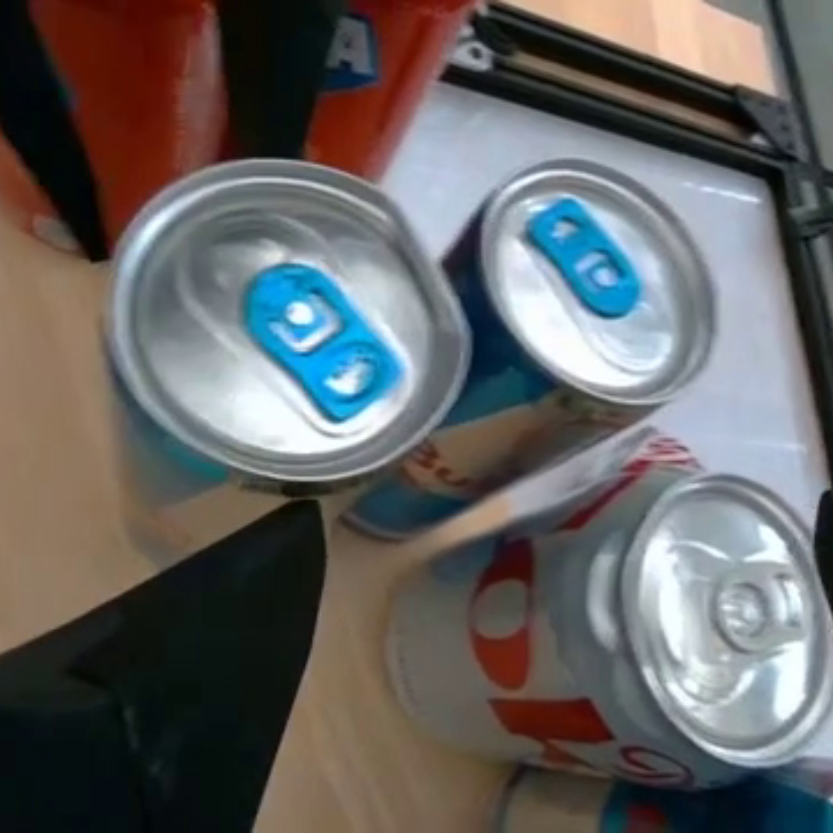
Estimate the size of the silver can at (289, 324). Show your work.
Actual span ≈ 5.1 cm
Edge pixels: (108, 364), (450, 290)
Span in pixels = √((450 − 108)² + (364 − 290)²) = 350 px
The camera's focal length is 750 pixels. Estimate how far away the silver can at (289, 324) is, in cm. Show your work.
Distance from the camera = focal length × actual span / span in pixels = 750 × 5.1 / 350 = 10.9 cm
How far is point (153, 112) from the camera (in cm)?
17.7
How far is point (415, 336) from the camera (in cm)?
11.9
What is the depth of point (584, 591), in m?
0.138
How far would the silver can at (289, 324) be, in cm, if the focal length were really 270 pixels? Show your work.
Distance from the camera = focal length × actual span / span in pixels = 270 × 5.1 / 350 = 3.9 cm
